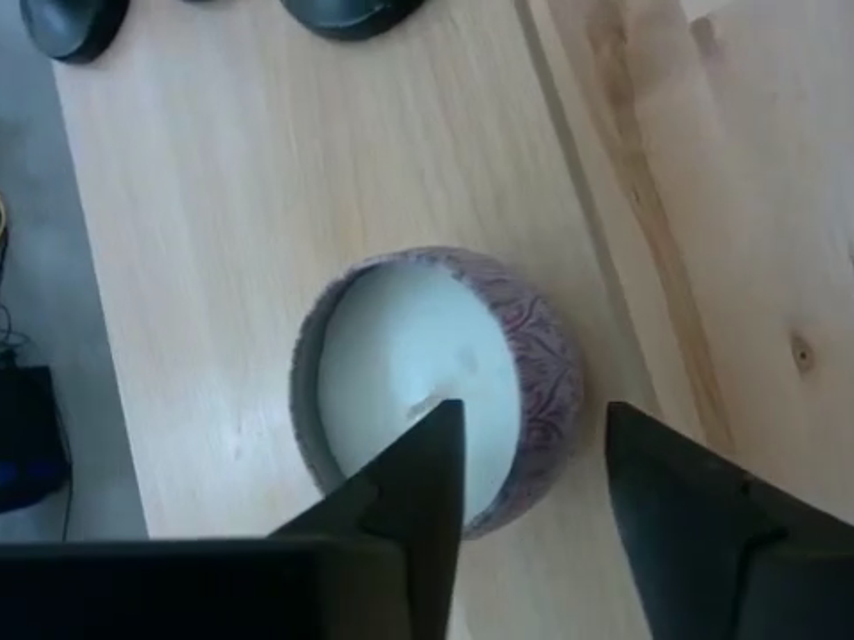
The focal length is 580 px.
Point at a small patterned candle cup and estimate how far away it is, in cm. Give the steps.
Location: (438, 381)
Edge pixels: (298, 341), (576, 428)
Apparent size = √((576 − 298)² + (428 − 341)²) = 291 px
True size ≈ 6.1 cm
Distance from the camera = focal length × true size ÷ apparent size = 580 × 6.1 ÷ 291 = 12.2 cm
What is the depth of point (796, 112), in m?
0.24
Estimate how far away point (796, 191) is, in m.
0.24
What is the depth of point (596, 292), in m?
0.13
